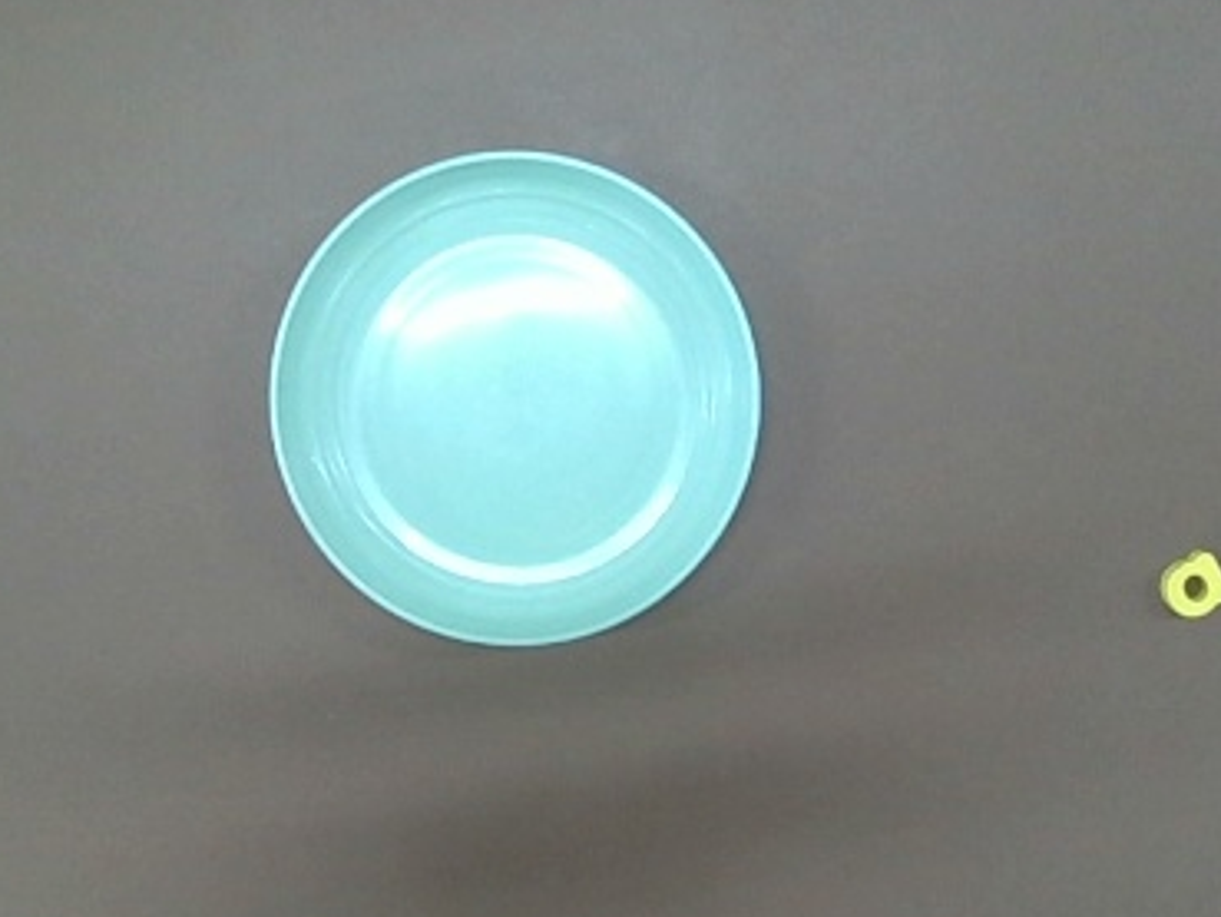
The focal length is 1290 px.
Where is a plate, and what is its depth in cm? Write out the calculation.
Pixel: (514, 388)
Edge pixels: (516, 153), (516, 643)
Apparent size = 643 - 153 = 490 px
Actual size ≈ 19.6 cm
Depth = focal length × actual size / apparent size = 1290 × 19.6 / 490 = 51.6 cm
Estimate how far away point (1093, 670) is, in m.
0.55
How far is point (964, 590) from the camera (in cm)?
54.9
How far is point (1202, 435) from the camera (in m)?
0.54
